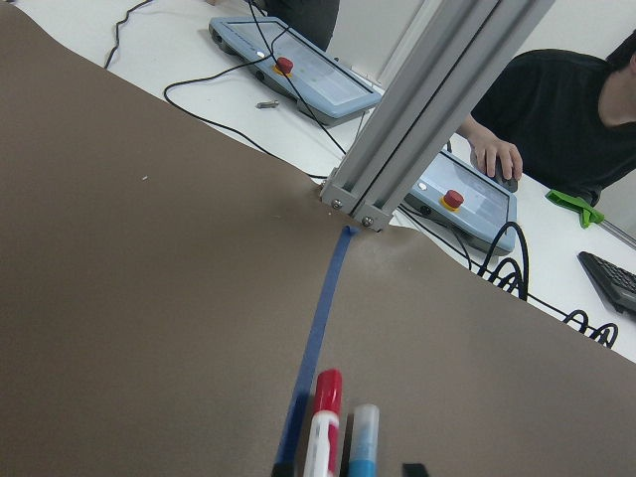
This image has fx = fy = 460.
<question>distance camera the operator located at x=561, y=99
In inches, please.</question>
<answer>45.0in</answer>
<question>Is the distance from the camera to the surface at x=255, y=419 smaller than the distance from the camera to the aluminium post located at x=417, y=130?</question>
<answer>yes</answer>
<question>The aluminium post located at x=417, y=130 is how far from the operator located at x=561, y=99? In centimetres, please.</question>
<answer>96.9cm</answer>
